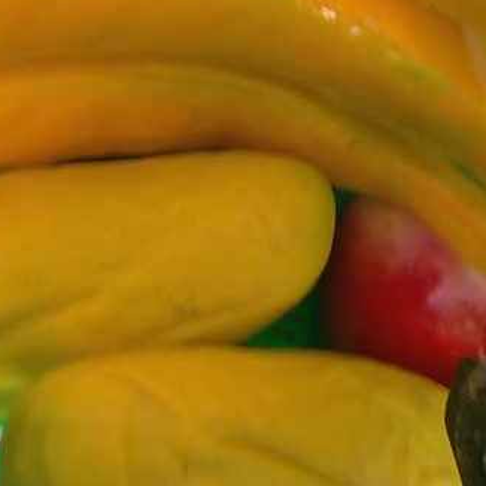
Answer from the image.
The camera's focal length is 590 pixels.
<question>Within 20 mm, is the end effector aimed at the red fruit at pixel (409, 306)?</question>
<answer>no</answer>
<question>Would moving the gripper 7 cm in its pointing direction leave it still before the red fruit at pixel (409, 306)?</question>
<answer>no</answer>
